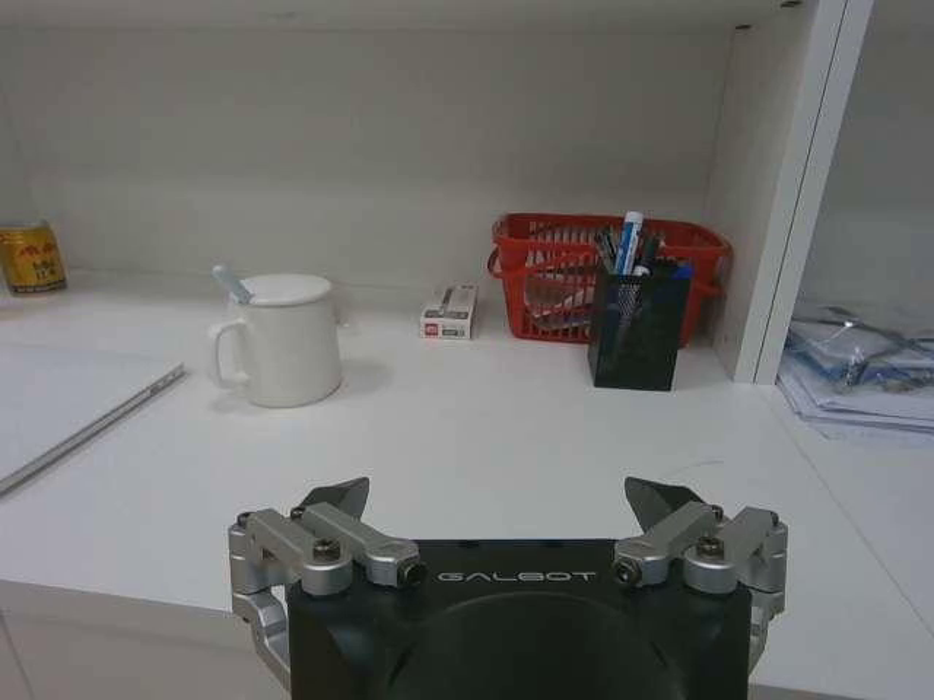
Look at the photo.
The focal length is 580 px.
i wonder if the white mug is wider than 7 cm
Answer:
Yes
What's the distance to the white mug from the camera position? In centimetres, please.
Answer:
47.0 cm
